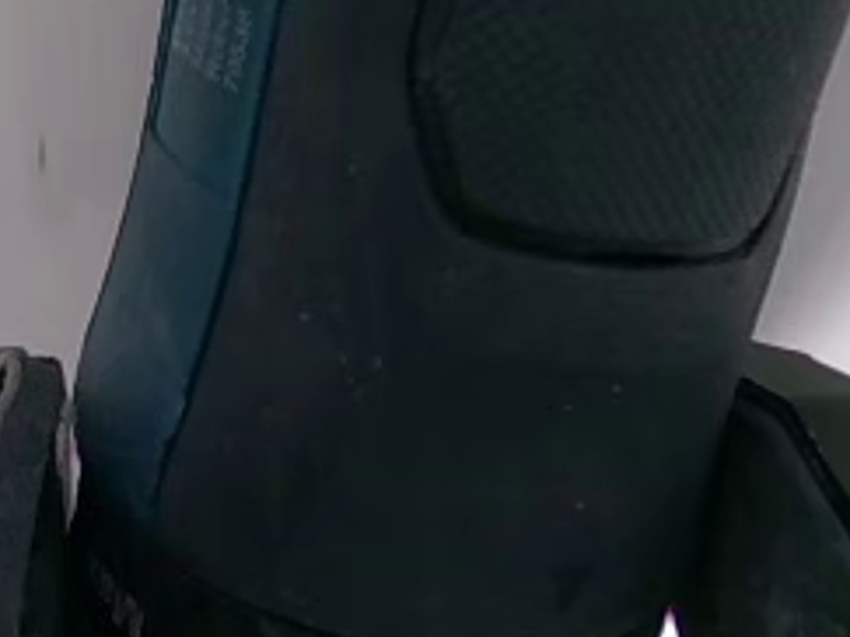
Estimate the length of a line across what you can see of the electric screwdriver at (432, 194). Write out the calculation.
Actual span ≈ 3.5 cm
Edge pixels: (151, 105), (761, 298)
Span in pixels = √((761 − 151)² + (298 − 105)²) = 640 px
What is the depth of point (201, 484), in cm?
7.6
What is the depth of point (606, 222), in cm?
6.9
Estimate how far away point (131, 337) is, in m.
0.081
